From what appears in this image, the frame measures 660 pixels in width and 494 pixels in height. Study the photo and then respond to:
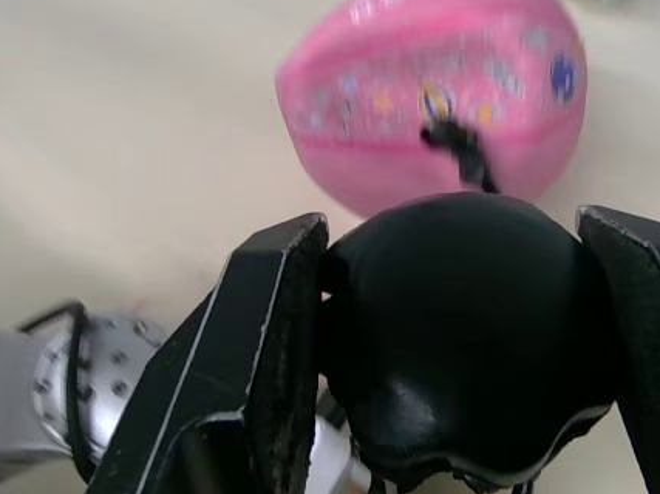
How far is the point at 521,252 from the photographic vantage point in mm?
84

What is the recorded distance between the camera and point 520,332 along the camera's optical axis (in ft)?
0.249

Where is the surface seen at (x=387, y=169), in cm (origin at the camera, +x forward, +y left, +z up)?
(30.6, -2.9, 4.0)

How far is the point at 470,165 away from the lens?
0.267 meters

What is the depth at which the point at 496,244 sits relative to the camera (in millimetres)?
85

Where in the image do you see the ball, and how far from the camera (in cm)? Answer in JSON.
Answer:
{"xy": [430, 96], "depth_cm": 29.6}

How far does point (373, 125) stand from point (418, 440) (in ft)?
0.817

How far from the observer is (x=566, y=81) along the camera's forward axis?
27.9 cm

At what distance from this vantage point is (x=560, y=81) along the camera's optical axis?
0.903ft

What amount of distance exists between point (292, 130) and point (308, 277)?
0.799ft

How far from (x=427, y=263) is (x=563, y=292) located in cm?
1.9

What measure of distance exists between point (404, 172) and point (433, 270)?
0.225 metres

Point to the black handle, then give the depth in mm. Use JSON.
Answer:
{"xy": [462, 337], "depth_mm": 76}

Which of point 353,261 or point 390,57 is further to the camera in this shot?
point 390,57

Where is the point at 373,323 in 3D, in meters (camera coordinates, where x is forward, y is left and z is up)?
(0.082, -0.006, -0.010)

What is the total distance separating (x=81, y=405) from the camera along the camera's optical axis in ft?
0.833

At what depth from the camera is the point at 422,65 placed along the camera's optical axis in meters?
0.290

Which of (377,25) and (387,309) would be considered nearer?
(387,309)
